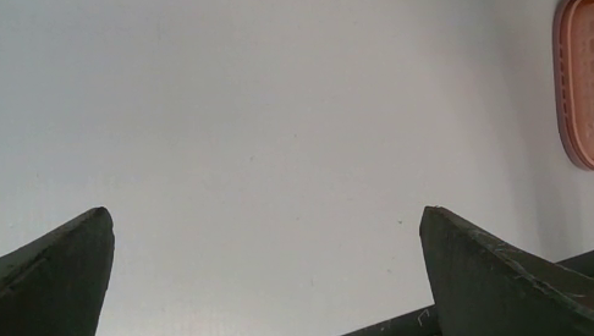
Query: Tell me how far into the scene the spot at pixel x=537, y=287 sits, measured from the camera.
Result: The camera is 8.8 centimeters from the spot at pixel x=537, y=287.
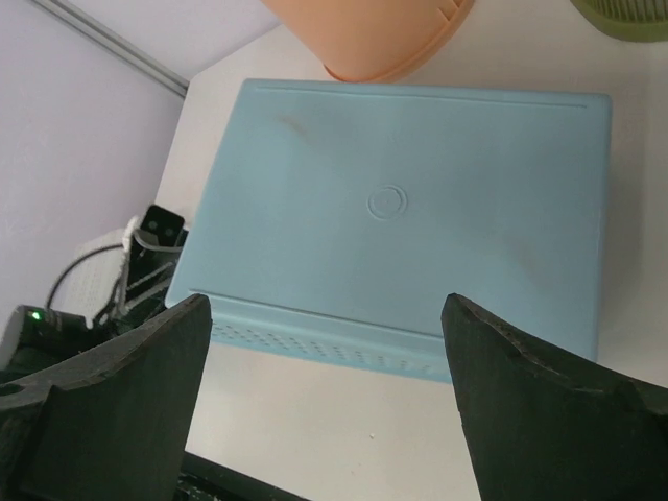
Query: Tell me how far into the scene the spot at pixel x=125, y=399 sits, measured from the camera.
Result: The camera is 8.6 centimeters from the spot at pixel x=125, y=399.
